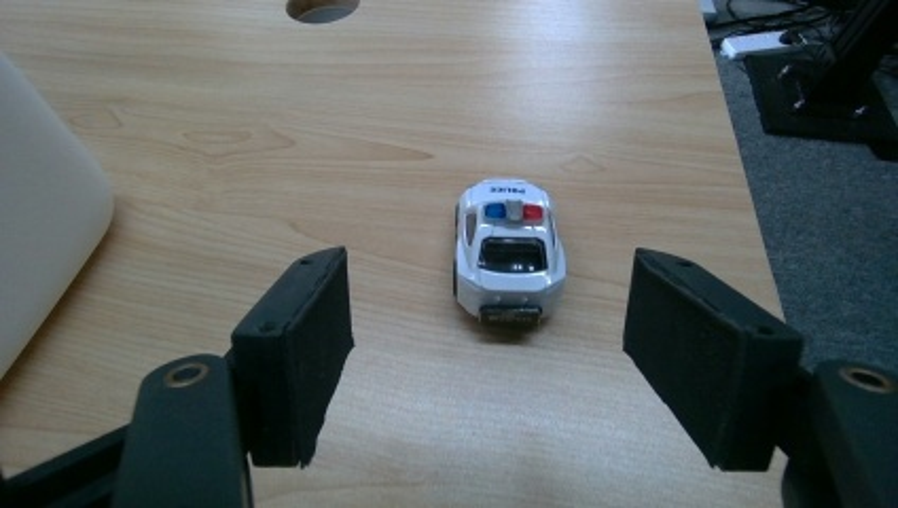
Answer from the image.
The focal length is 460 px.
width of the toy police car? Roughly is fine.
about 4cm
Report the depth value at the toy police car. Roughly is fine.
about 16cm
